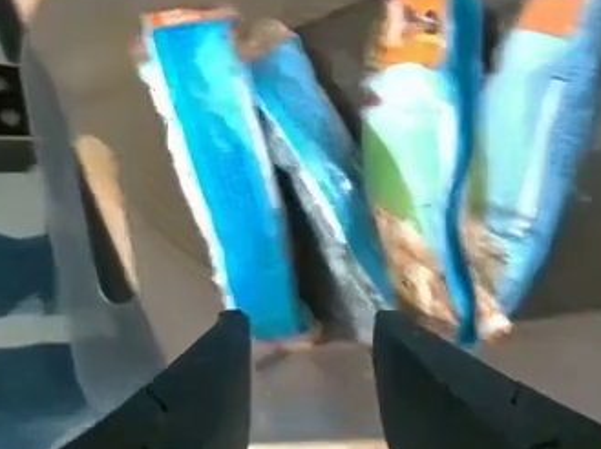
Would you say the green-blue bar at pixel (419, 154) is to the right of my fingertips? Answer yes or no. Yes
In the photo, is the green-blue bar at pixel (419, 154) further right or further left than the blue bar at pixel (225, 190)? Right
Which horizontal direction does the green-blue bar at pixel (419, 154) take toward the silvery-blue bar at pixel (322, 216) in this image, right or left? Left
